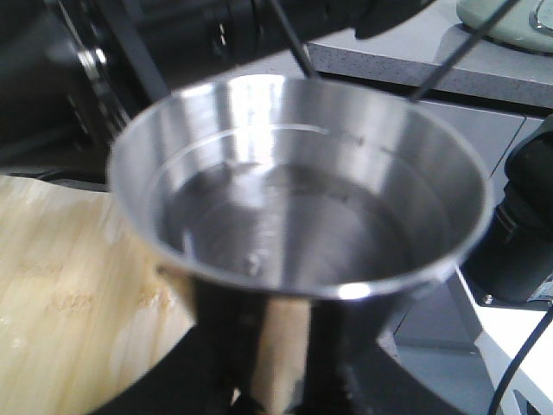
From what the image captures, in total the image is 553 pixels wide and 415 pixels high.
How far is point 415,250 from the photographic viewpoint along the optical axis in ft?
0.326

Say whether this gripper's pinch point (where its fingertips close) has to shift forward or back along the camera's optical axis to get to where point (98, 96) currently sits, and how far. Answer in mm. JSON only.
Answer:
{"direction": "forward", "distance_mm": 26}

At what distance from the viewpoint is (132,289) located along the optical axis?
21.7 cm

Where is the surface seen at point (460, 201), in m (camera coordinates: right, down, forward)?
(0.036, 0.002, 0.084)

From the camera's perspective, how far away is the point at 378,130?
10.2 cm

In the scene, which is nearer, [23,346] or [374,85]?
[23,346]

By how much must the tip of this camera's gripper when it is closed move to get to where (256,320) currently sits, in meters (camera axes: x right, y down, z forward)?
(-0.002, -0.015, -0.059)

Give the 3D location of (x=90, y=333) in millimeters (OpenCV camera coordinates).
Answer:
(-85, 65, 195)

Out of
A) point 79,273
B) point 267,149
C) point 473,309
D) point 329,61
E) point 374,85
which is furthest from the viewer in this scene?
point 374,85

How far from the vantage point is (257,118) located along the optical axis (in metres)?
0.105

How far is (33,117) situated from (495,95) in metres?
0.741

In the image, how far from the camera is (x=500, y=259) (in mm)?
410

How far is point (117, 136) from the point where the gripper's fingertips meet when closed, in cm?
8.6

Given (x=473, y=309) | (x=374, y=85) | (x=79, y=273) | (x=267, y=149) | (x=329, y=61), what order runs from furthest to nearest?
1. (x=374, y=85)
2. (x=329, y=61)
3. (x=473, y=309)
4. (x=79, y=273)
5. (x=267, y=149)

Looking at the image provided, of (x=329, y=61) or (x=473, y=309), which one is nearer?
(x=473, y=309)

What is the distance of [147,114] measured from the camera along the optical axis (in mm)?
82

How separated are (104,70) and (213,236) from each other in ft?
0.232

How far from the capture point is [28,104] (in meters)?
0.145

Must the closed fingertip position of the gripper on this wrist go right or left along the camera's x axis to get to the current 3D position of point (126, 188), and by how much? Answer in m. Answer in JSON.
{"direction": "left", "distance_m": 0.025}

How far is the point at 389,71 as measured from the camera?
2.201 feet

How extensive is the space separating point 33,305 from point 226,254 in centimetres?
13.8

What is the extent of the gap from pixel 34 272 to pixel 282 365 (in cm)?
19.3

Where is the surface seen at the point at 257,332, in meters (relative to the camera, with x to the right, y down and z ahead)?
(-0.003, 0.020, 0.060)

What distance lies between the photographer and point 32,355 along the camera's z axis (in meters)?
0.182

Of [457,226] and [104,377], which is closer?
[457,226]

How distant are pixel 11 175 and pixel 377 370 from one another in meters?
0.268

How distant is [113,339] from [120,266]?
0.141ft
